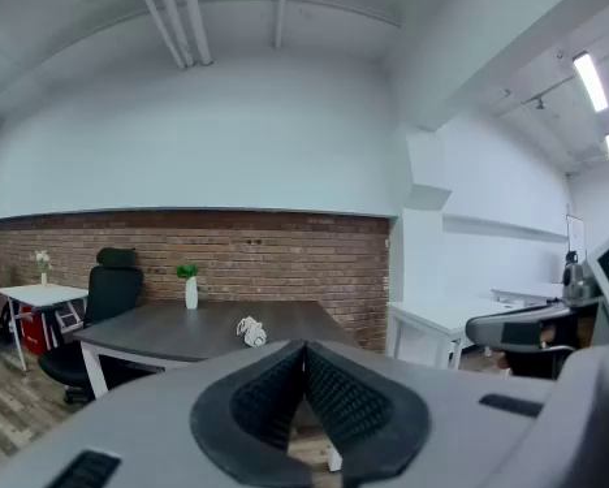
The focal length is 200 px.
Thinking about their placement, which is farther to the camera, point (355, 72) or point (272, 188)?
point (355, 72)

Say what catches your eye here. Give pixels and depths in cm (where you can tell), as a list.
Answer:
- brick wall (275, 257): 144.5 cm
- plant (189, 290): 110.9 cm
- black office chair (108, 290)

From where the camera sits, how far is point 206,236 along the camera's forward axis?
4.495 feet

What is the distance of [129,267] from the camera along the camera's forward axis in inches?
46.37

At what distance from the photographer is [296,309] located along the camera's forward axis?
123.2 centimetres

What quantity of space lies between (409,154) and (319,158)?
68.4cm

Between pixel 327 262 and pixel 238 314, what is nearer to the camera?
pixel 238 314

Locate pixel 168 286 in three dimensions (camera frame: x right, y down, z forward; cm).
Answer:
(-102.8, 32.7, 129.6)

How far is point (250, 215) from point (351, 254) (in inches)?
33.34

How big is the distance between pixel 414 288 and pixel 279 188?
1272 millimetres

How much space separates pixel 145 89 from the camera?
119.6 cm

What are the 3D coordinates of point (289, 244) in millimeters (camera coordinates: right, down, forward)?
(-112, 0, 1469)

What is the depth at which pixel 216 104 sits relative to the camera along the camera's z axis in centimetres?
130.2

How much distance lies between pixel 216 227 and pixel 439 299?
6.030ft

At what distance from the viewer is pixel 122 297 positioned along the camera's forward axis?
1.054 m

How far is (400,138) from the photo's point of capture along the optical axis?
1396mm

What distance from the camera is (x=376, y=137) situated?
150.9 cm

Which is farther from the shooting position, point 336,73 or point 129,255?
point 336,73
